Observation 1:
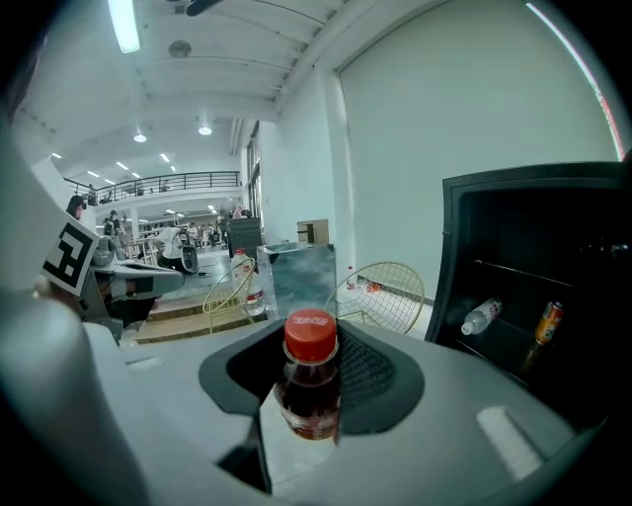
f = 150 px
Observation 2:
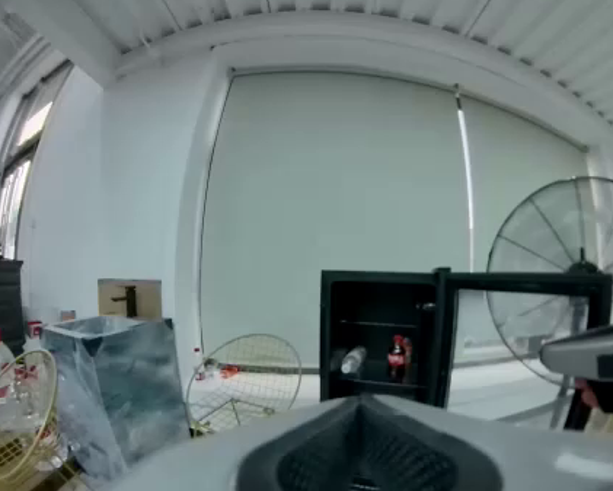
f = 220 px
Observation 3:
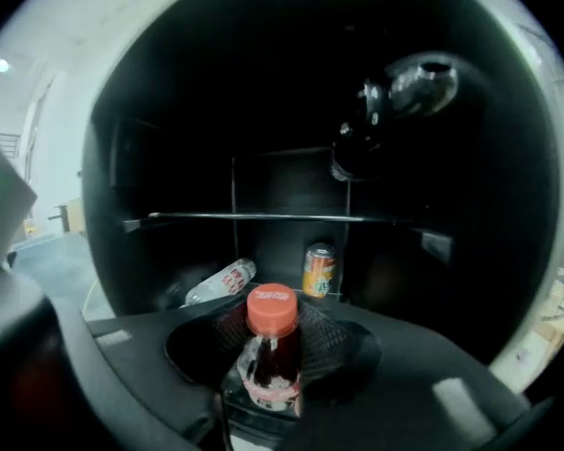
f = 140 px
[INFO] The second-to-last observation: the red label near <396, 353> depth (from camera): 23.5 inches
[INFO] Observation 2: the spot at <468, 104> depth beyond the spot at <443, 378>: 34.1 inches
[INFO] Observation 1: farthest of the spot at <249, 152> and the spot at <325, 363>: The spot at <249, 152>
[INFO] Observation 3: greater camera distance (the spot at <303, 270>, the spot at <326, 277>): The spot at <303, 270>
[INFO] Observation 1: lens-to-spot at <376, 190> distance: 40.0 inches
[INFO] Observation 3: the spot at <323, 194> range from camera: 11.8 inches
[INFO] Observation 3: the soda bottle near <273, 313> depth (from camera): 3.0 inches
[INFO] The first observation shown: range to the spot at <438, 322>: 10.2 inches
